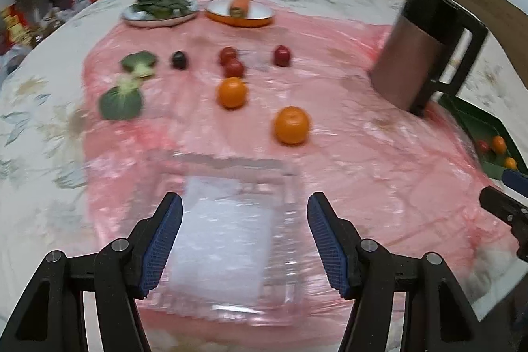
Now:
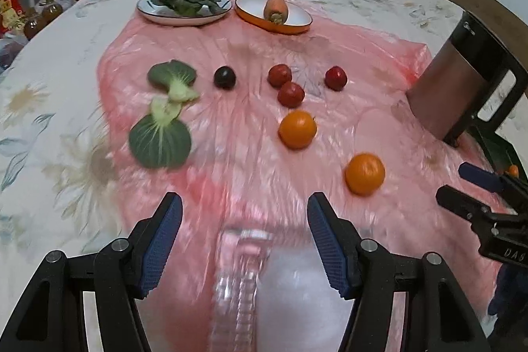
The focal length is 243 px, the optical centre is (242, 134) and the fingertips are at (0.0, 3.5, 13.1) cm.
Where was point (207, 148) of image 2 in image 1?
[154, 107]
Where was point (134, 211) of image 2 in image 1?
[94, 147]
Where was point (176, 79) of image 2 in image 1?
[140, 62]
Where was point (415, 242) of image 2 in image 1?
[346, 189]
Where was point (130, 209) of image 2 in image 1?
[91, 147]
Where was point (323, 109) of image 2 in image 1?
[263, 79]
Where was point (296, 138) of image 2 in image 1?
[228, 99]
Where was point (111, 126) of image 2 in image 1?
[88, 97]
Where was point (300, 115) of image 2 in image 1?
[231, 80]
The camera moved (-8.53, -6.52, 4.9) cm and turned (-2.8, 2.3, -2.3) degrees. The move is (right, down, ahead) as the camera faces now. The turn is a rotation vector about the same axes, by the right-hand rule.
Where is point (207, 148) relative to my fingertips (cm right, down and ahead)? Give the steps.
In image 1: (154, 107)
Lens distortion: too large to triangulate
Depth ≈ 23.3 cm
Right of the camera = (x - centre x) * depth / focal length = (207 - 242) * 23.3 / 243 = -3.4 cm
Down from the camera = (y - centre y) * depth / focal length = (148 - 134) * 23.3 / 243 = 1.3 cm
Offset = (right, down, depth) - fingertips = (-3.4, 1.3, 23.3) - (0.0, 3.5, 13.1) = (-3.4, -2.2, 10.2) cm
Would the fingertips close on that exact spot? no
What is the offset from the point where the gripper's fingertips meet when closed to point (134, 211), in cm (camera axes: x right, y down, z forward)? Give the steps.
In image 1: (94, 147)
Lens distortion: too large to triangulate
Depth ≈ 17.7 cm
Right of the camera ≈ -8.8 cm
Down from the camera ≈ 6.3 cm
Offset = (right, down, depth) - fingertips = (-8.8, 6.3, 17.7) - (0.0, 3.5, 13.1) = (-8.8, 2.8, 4.6) cm
Would the fingertips close on that exact spot? no
